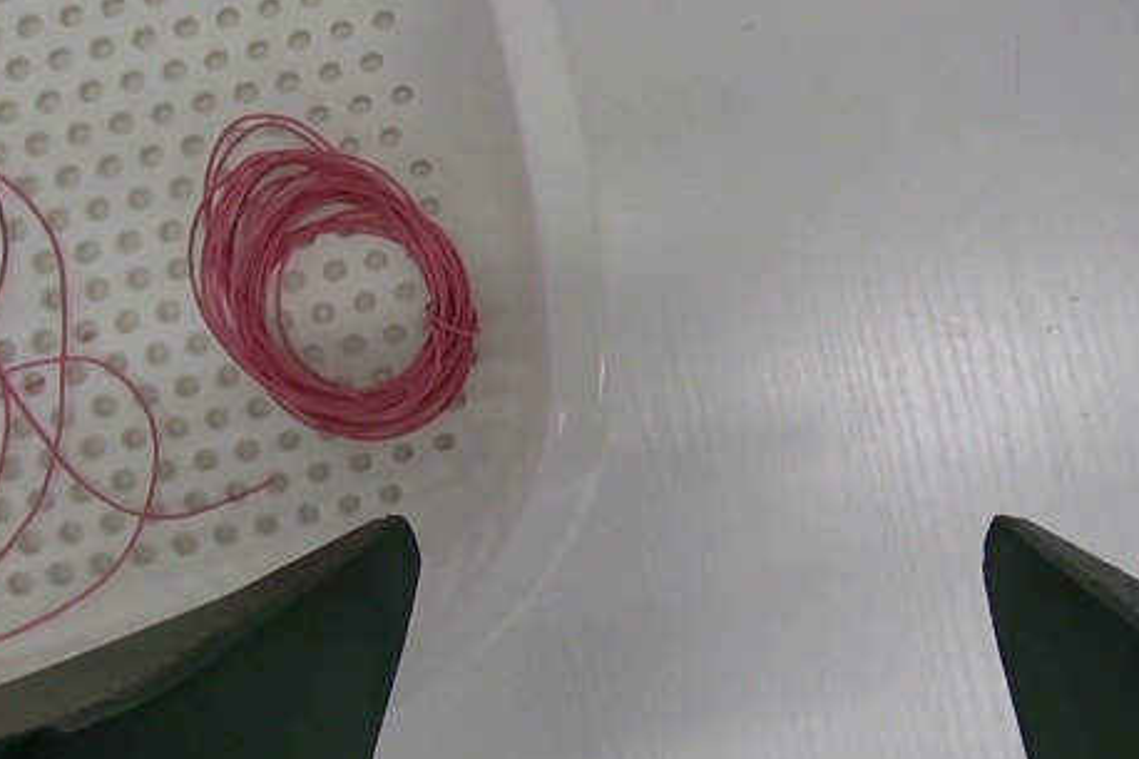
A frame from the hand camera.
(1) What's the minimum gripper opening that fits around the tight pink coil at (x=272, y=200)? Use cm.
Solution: 6.4 cm
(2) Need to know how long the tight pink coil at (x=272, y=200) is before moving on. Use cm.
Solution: 9.6 cm
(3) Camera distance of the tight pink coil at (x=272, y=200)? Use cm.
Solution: 26.3 cm
